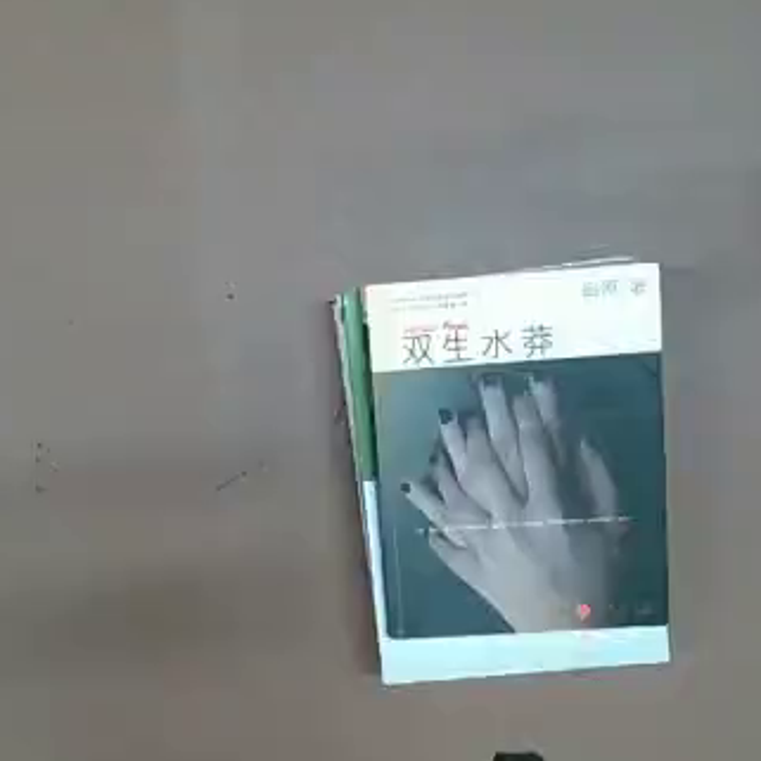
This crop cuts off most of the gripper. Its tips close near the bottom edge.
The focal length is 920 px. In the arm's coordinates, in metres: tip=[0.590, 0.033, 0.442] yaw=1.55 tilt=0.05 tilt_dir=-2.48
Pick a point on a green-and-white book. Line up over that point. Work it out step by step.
Green-and-white book: at (359, 394)
Where the gripper would land: (293, 472)
Error right in the picture ≈ 0.041 m
Error up in the picture ≈ 0.051 m
Picture right, in the arm's axes = (cos(yaw), sin(yaw)) = (cos(1.55), sin(1.55)) = (0.021, 1.000)
Picture up, in the arm's axes = (-sin(yaw), cos(yaw)) = (-1.000, 0.021)
Move = error right × picture right + error up × picture up = 0.041 × (0.021, 1.000) + 0.051 × (-1.000, 0.021) = (-0.050, 0.042) m
New position = tip + move = (0.590, 0.033) + (-0.050, 0.042) = (0.540, 0.075) m
Length of the move = √((-0.050)² + 0.042²) = 0.065 m
Already lined up (within 0.02 m)? 0.065 ≥ 0.02, so no
